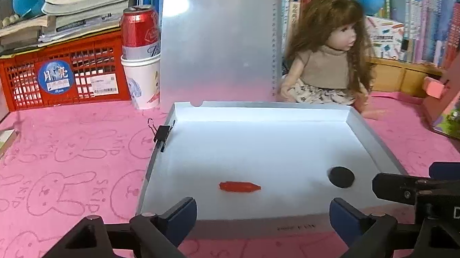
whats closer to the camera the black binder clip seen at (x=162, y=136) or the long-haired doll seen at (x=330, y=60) The black binder clip
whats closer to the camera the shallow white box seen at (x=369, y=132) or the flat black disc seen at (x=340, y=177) The flat black disc
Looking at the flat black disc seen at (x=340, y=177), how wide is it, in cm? 3.6 centimeters
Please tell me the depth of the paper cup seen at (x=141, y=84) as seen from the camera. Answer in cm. 39.9 centimeters
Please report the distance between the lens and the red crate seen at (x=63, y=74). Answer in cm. 39.9 centimeters
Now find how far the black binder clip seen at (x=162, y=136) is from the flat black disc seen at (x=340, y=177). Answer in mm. 229 millimeters
